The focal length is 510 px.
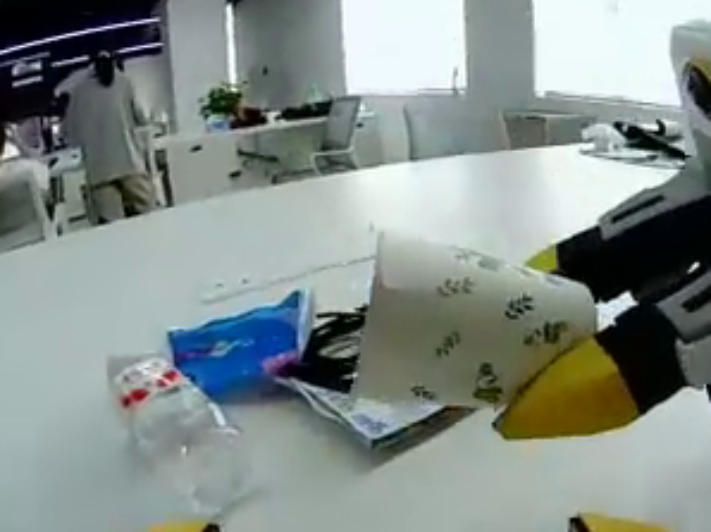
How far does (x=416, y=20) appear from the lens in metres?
3.783

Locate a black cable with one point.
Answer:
(332, 354)

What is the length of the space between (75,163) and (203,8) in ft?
11.851

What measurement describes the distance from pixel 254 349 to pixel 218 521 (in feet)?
0.523

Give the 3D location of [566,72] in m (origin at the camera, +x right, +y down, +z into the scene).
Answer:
(1.244, -1.190, 2.696)

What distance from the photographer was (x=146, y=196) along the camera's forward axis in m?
2.755

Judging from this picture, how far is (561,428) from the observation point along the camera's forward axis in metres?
0.145

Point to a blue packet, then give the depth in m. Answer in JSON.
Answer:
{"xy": [242, 339], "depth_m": 0.411}

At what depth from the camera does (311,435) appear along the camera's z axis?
0.331 metres

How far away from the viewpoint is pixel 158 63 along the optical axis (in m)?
5.497

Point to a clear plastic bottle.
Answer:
[177, 423]

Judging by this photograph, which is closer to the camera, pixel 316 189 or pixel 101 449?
pixel 101 449

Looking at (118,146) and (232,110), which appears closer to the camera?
(118,146)

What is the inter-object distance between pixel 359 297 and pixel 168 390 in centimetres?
28.1

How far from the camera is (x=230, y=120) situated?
3.571 metres

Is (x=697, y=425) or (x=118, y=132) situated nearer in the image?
(x=697, y=425)

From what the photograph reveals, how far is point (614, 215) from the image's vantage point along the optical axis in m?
0.201

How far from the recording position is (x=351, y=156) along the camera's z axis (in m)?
3.342

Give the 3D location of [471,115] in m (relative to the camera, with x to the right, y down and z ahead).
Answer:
(0.458, -0.613, 1.941)

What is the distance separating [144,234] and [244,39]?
6550 mm
